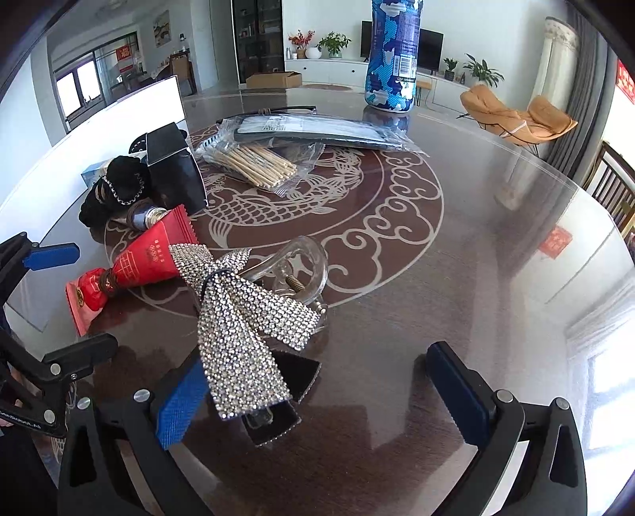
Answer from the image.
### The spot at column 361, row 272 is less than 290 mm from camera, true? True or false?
true

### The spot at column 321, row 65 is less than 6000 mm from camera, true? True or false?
true

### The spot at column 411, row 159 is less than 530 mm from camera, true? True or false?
true

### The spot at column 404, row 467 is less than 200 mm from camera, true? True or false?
true

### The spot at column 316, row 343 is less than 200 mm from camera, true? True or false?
true

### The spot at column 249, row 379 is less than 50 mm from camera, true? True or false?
false

